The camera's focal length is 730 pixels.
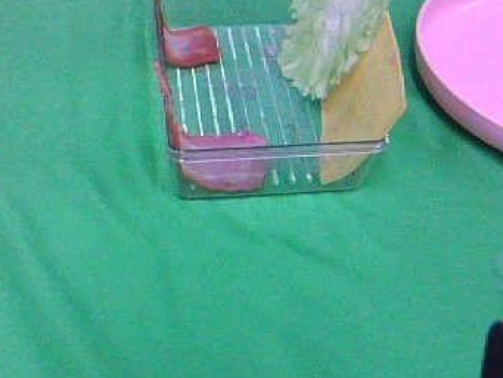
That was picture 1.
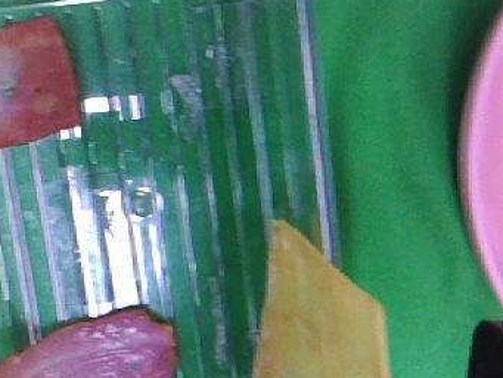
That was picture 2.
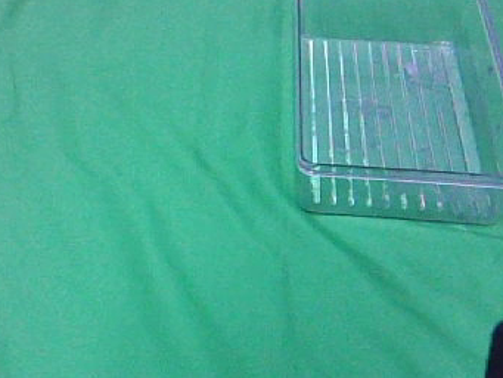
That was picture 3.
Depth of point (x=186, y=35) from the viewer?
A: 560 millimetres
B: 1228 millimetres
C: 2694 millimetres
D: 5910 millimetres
A: 560 millimetres

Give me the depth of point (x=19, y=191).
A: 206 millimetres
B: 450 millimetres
B: 450 millimetres

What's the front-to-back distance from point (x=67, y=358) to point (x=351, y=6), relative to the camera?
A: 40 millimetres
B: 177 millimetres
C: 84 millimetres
B: 177 millimetres

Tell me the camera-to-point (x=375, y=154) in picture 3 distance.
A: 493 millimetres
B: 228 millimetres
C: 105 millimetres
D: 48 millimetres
A: 493 millimetres

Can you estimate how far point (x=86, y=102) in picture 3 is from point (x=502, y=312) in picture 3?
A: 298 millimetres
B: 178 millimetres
A: 298 millimetres

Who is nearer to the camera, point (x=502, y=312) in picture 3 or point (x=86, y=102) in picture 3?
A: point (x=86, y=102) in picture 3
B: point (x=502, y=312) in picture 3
B: point (x=502, y=312) in picture 3

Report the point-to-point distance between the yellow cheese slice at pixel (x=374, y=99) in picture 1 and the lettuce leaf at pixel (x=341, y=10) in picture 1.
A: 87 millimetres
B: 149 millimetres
A: 87 millimetres

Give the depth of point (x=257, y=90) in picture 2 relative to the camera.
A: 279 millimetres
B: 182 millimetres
A: 279 millimetres

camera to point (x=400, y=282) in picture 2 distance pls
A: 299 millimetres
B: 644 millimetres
A: 299 millimetres

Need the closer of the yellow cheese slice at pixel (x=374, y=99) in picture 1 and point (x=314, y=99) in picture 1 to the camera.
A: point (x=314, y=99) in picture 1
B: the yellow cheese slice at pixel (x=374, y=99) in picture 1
B: the yellow cheese slice at pixel (x=374, y=99) in picture 1

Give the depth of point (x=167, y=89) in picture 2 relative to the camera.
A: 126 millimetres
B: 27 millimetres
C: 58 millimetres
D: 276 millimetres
D: 276 millimetres

